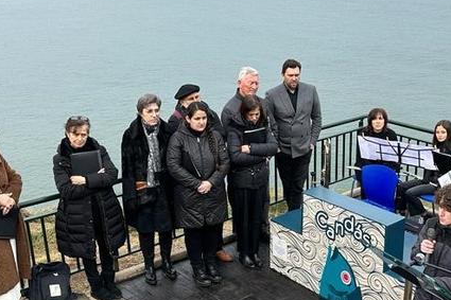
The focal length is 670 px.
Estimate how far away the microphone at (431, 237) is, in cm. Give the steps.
Edges: (430, 227), (429, 262)
Real span across the line of sight ≈ 22.9 cm
Span in the image = √((430 − 429)² + (262 − 227)²) = 35 px
Distance from the camera = focal length × real span / span in the image = 670 × 22.9 / 35 = 438.4 cm
